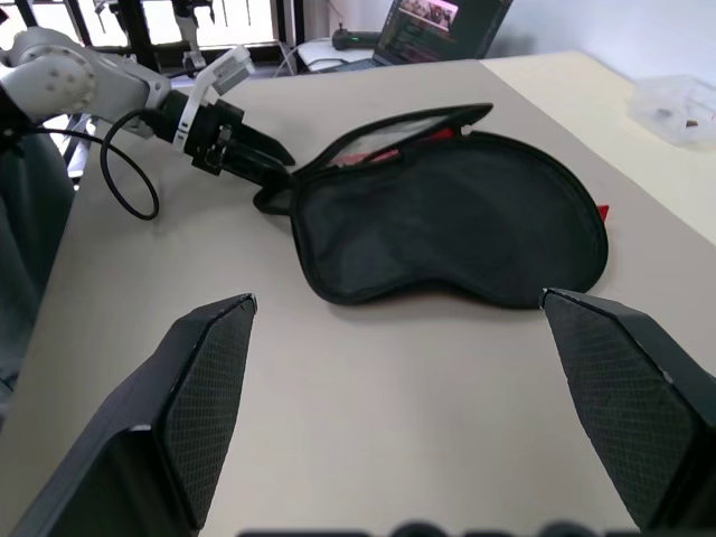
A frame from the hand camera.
Q1. Which object has the greater depth, the spot at column 554, row 291 or the spot at column 586, row 236? Reply in plain English.
A1. Ranking the spot at column 554, row 291 and the spot at column 586, row 236 by depth, the farther comes out as the spot at column 586, row 236.

Q2. How much distance lies between the spot at column 374, row 432 and the spot at column 586, row 236, point to point? Reply in plain English.
A2. The direct distance between the spot at column 374, row 432 and the spot at column 586, row 236 works out to 25.8 centimeters.

Q3. Tell me the distance between the spot at column 627, row 130 and the spot at column 554, row 291. Reply in plain English.
A3. The distance separating the spot at column 627, row 130 and the spot at column 554, row 291 is roughly 58.4 centimeters.

Q4. Along the viewing direction, how far away is the spot at column 627, row 243? Reply in plain English.
A4. The image puts the spot at column 627, row 243 at a depth of 39.6 centimeters.

Q5. Please report the distance between the lens and the spot at column 627, row 130. Reply in plain English.
A5. As far as I can tell, the spot at column 627, row 130 is 56.5 centimeters from the camera.

Q6. Tell me the distance between the spot at column 209, row 258 and the spot at column 430, row 192. Reply in plain English.
A6. The distance separating the spot at column 209, row 258 and the spot at column 430, row 192 is roughly 19.9 centimeters.

Q7. If you measured from the camera, would the spot at column 374, row 432 or the spot at column 430, row 192 be closer? Reply in plain English.
A7. Measured from the camera, the closer of the spot at column 374, row 432 and the spot at column 430, row 192 is the spot at column 374, row 432.

